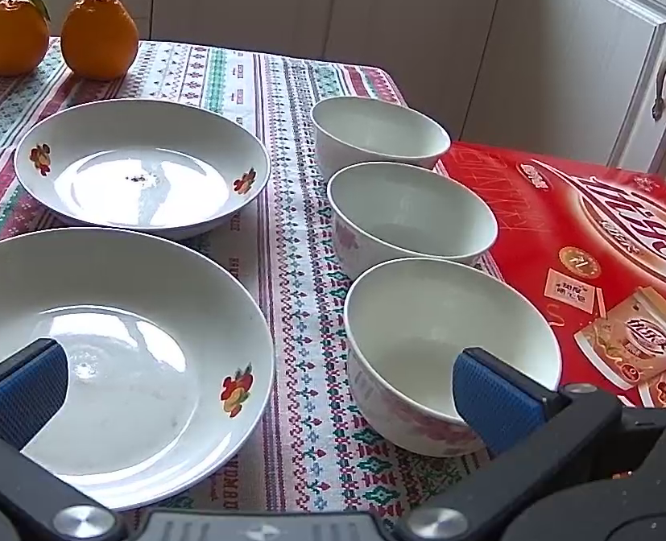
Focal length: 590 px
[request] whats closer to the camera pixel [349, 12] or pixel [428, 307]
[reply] pixel [428, 307]
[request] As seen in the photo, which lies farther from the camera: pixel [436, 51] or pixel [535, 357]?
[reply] pixel [436, 51]
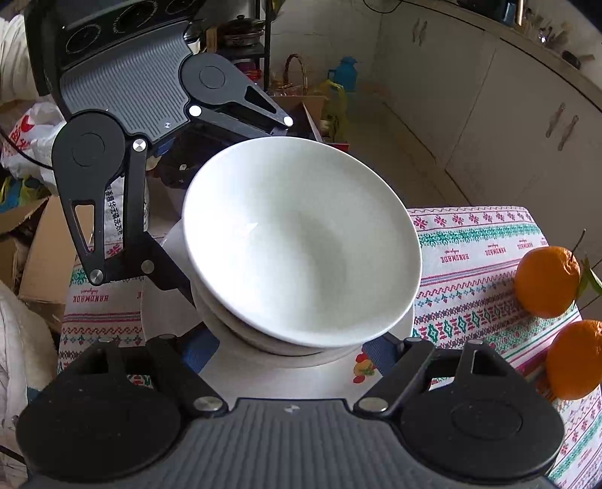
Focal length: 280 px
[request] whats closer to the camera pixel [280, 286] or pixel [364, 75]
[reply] pixel [280, 286]
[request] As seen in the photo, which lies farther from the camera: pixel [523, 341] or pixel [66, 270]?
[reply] pixel [66, 270]
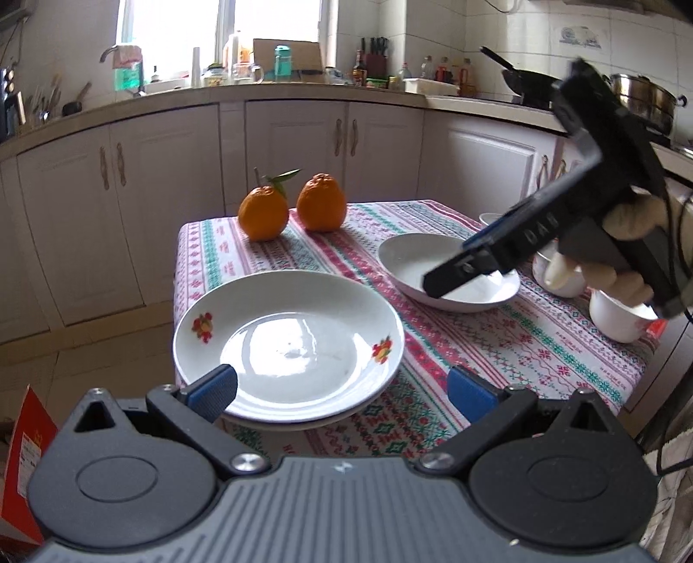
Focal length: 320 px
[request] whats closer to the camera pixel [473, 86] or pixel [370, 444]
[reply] pixel [370, 444]
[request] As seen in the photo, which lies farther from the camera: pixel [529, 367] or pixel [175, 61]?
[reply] pixel [175, 61]
